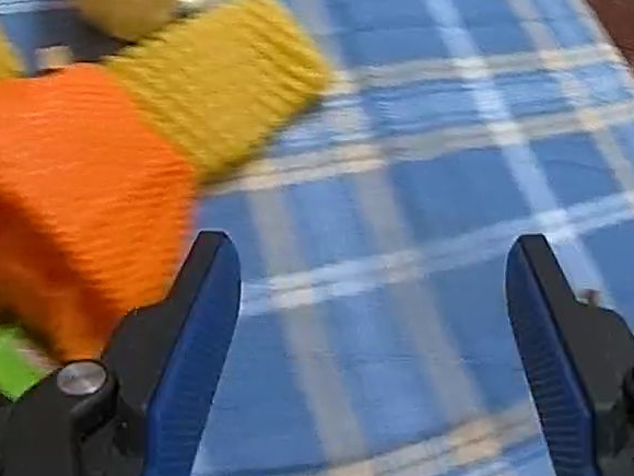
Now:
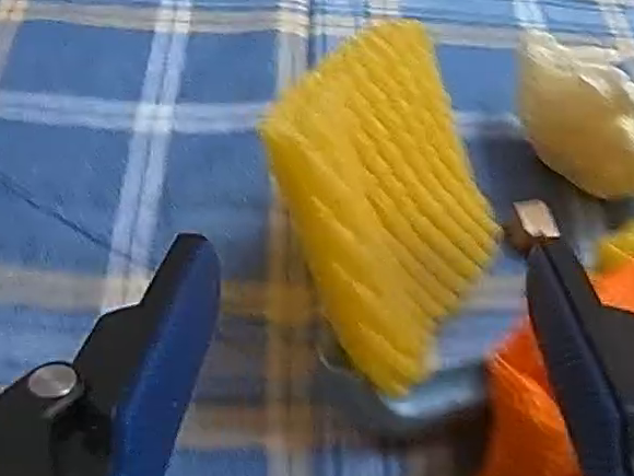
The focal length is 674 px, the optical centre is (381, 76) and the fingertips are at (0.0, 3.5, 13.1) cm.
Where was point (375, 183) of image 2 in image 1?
out of view
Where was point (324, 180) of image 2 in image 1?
out of view
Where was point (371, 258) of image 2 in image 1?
out of view
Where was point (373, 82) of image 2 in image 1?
out of view
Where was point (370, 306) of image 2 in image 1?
out of view
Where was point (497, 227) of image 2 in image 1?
[22, 66]
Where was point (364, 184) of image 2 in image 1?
out of view
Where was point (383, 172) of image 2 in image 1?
out of view
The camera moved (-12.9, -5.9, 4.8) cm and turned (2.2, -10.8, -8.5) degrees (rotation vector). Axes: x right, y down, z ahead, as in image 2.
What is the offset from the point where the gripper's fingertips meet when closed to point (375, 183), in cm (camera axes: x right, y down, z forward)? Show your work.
Same point in image 1: out of view, so can't triangulate
Depth ~ 15.6 cm
Right of the camera = (x - centre x) * depth / focal length = (375 - 381) * 15.6 / 674 = -0.1 cm
Down from the camera = (y - centre y) * depth / focal length = (183 - 76) * 15.6 / 674 = 2.5 cm
From the fingertips = (right, down, depth) - fingertips = (-0.1, 2.5, 15.6) - (0.0, 3.5, 13.1) = (-0.1, -1.0, 2.5) cm
Is that point where the fingertips would close? no
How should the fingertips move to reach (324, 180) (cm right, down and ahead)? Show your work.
Same point in image 1: out of view, so can't triangulate
Depth ~ 13.6 cm
Right of the camera = (x - centre x) * depth / focal length = (324 - 381) * 13.6 / 674 = -1.2 cm
Down from the camera = (y - centre y) * depth / focal length = (180 - 76) * 13.6 / 674 = 2.1 cm
From the fingertips = (right, down, depth) - fingertips = (-1.2, 2.1, 13.6) - (0.0, 3.5, 13.1) = (-1.2, -1.4, 0.5) cm
Is that point where the fingertips would close? maybe
